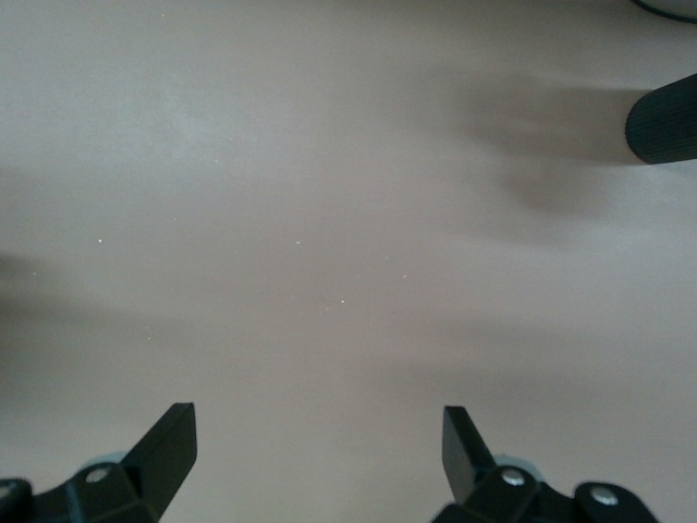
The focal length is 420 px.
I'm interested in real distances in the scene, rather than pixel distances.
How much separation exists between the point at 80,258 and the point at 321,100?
15.23 inches

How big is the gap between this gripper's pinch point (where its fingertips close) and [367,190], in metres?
0.423

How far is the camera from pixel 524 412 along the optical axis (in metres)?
0.598

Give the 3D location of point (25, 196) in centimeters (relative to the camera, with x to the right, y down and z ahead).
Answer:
(-43.2, -8.8, 55.3)

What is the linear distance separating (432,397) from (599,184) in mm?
366

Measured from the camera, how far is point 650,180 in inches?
21.93

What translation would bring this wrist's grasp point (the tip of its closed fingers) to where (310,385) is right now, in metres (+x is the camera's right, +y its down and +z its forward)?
(-0.046, 0.111, 0.426)

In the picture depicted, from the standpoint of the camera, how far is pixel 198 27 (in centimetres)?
52.8

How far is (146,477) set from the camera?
0.375 ft

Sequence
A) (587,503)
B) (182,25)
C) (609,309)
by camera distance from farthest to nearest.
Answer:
(609,309)
(182,25)
(587,503)

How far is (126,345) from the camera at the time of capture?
581 mm

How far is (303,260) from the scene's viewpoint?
0.567 metres

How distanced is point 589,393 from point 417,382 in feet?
0.811

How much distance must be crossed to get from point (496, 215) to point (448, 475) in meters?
0.472

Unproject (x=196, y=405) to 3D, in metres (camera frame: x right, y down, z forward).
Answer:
(-0.219, 0.202, 0.593)

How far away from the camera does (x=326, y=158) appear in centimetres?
55.0

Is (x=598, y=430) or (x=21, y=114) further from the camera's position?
(x=598, y=430)

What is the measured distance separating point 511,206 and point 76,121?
58.0cm

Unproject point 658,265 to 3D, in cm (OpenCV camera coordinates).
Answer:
(42.1, 0.3, 57.2)

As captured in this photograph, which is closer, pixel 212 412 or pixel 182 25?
pixel 182 25

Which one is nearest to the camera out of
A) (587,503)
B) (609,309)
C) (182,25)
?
(587,503)

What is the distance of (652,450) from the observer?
0.607m

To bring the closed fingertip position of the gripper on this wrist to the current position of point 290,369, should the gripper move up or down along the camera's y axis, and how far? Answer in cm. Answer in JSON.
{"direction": "down", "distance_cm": 8.9}

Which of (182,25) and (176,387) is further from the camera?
(176,387)

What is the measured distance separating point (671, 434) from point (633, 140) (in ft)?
1.390

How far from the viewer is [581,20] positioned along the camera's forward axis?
0.530 meters

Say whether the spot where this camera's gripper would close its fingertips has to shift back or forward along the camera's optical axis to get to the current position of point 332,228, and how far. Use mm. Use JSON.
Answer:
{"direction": "forward", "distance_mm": 398}
